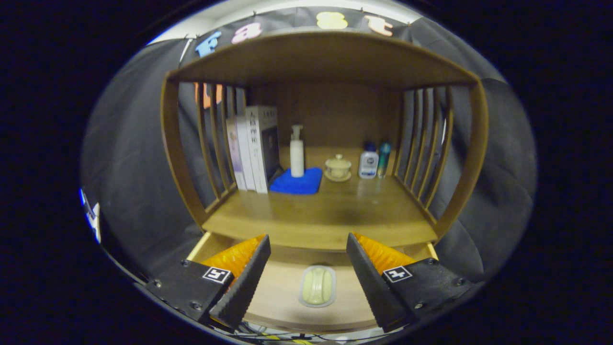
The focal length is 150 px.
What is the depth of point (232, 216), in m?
0.325
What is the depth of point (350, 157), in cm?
52.5
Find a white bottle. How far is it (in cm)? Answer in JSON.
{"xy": [297, 145], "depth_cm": 47.9}
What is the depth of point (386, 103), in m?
0.414
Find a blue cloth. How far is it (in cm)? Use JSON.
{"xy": [288, 185], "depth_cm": 44.4}
